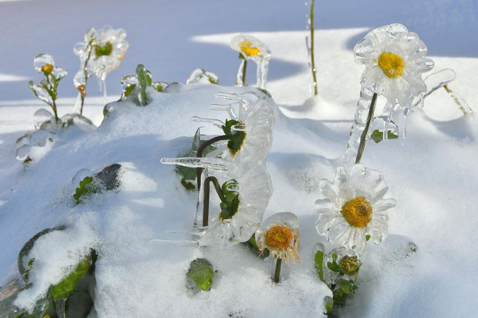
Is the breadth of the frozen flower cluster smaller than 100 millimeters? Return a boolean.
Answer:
True
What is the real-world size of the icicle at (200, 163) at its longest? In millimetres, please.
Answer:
I'd say 38 millimeters.
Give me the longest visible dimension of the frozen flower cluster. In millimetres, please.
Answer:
I'd say 83 millimeters.
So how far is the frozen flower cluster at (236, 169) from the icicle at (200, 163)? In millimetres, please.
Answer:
I'd say 21 millimeters.
